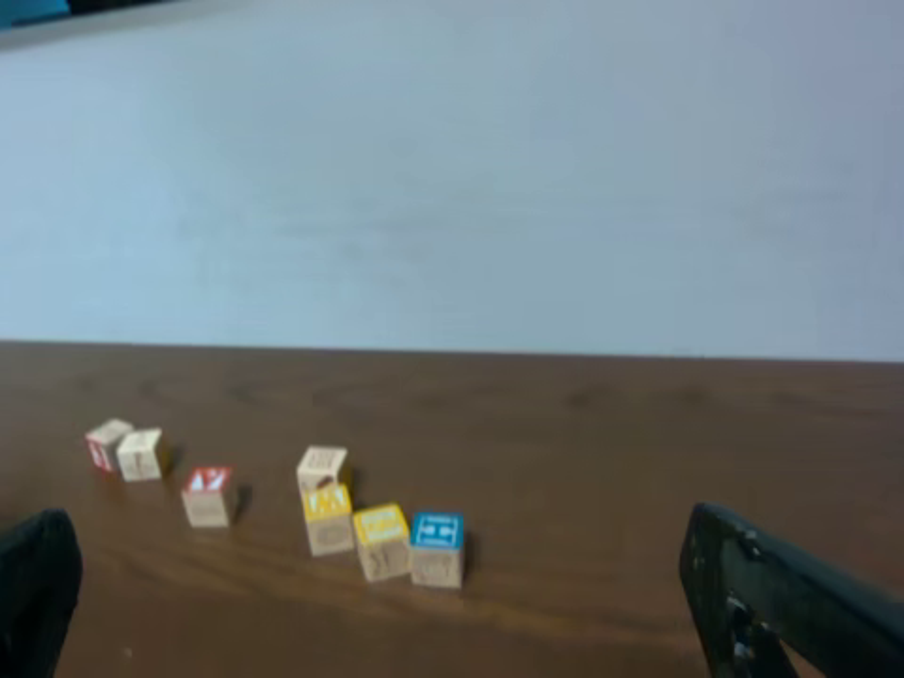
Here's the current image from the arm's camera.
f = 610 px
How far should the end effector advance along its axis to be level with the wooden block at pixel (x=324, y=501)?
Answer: 24.4 cm.
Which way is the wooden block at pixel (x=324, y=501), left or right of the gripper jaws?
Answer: Left.
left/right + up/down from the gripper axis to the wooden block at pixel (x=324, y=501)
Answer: 2.9 cm left / 19.0 cm down.
